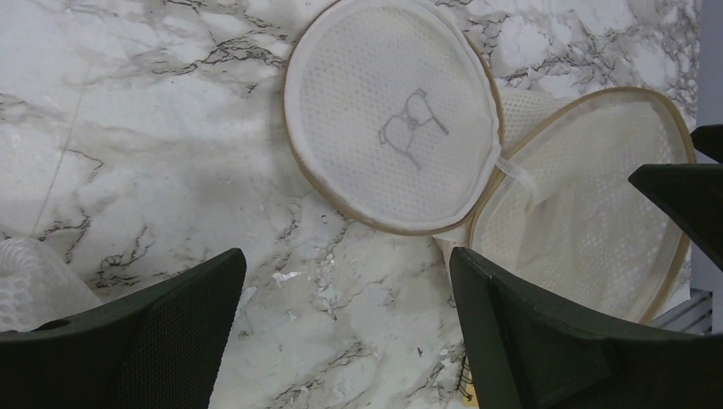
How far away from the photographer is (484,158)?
26.5cm

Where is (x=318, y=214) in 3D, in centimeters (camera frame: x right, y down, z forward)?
(-2.9, 0.3, 23.2)

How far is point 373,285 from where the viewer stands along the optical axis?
0.257 meters

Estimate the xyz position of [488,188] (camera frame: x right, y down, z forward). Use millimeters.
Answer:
(87, -14, 259)

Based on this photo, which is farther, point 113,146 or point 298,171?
point 298,171

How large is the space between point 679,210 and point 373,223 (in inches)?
6.34

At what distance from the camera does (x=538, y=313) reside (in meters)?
0.080

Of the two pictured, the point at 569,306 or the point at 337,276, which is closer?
the point at 569,306

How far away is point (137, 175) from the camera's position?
181mm

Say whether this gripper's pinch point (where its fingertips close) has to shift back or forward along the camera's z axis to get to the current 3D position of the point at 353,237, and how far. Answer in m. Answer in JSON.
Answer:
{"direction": "forward", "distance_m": 0.098}

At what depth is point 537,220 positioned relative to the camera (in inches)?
10.39

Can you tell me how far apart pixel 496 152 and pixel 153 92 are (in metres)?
0.217

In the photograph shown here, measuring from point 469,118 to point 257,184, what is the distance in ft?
0.519

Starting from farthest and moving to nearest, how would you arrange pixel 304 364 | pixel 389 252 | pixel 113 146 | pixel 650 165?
1. pixel 389 252
2. pixel 304 364
3. pixel 650 165
4. pixel 113 146

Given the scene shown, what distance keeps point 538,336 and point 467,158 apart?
0.198 meters

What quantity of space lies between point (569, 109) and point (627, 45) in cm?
23.9

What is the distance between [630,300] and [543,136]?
12.3 cm

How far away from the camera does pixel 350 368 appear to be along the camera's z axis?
0.830ft

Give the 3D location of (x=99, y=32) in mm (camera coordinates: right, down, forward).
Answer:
(-123, -82, 169)

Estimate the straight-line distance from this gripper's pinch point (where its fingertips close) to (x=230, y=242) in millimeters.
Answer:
88

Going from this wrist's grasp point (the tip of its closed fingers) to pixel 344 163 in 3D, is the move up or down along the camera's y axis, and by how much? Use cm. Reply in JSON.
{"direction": "up", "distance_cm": 4.6}

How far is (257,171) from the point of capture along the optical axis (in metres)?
0.211

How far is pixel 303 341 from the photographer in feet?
0.765

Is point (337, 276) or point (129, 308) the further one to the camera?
point (337, 276)

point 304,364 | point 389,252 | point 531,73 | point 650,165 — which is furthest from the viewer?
point 531,73

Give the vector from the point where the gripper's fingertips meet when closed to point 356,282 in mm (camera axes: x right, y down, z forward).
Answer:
(2, 31, 101)

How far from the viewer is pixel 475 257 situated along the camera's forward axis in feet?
0.423
